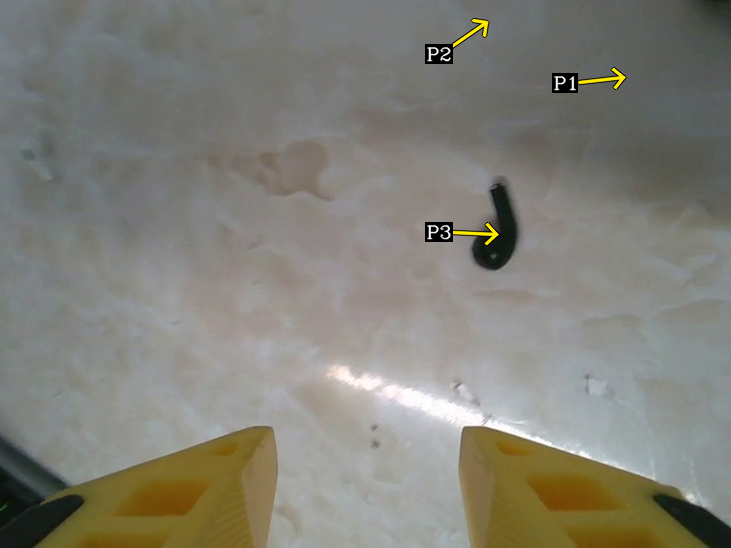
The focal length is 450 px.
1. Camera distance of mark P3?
171 millimeters
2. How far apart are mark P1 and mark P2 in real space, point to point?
53 millimeters
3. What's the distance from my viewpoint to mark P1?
150 millimeters
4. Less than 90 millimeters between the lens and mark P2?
No
